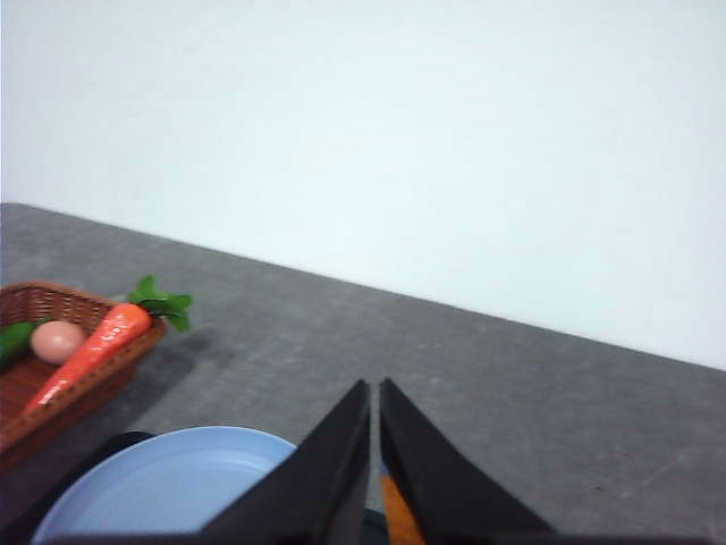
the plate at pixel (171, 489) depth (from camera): 40.7 centimeters
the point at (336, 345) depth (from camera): 64.5 centimeters
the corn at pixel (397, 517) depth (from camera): 9.0 centimeters
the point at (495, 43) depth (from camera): 63.8 centimeters
